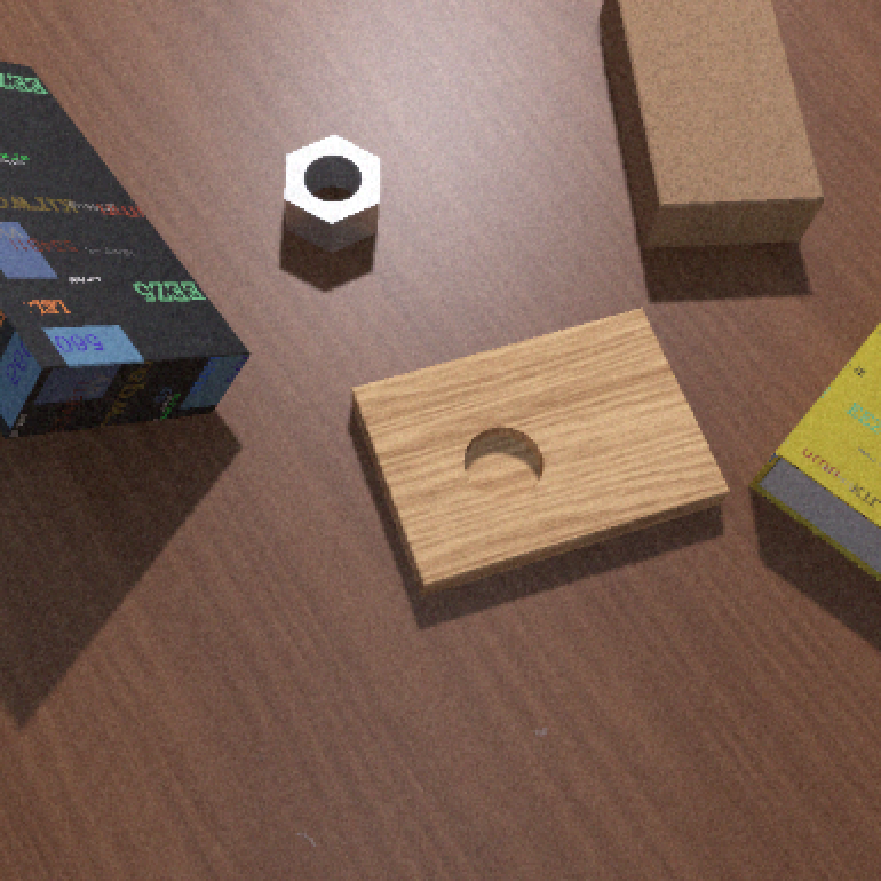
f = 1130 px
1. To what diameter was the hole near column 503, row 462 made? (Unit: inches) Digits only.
1.0
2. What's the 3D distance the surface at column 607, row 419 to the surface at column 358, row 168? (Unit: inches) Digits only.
4.9
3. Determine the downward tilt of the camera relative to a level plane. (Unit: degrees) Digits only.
63
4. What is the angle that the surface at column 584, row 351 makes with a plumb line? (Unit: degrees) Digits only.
90
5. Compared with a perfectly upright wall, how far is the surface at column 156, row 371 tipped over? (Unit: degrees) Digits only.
1
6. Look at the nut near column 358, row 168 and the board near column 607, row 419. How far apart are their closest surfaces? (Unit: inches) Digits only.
2.3
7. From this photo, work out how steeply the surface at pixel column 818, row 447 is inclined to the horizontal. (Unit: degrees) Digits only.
0
